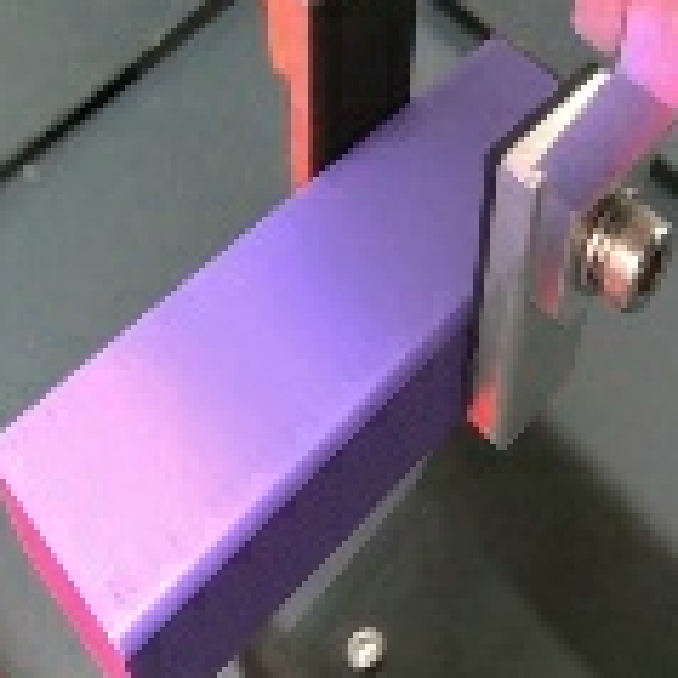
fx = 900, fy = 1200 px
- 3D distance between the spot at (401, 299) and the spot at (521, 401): 1.0 inches
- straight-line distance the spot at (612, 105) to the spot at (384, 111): 2.3 inches
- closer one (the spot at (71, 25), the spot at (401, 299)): The spot at (401, 299)
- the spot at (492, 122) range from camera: 6.8 inches
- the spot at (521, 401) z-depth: 6.0 inches
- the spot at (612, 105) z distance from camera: 4.9 inches
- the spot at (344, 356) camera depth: 5.7 inches
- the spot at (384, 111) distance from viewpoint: 6.9 inches
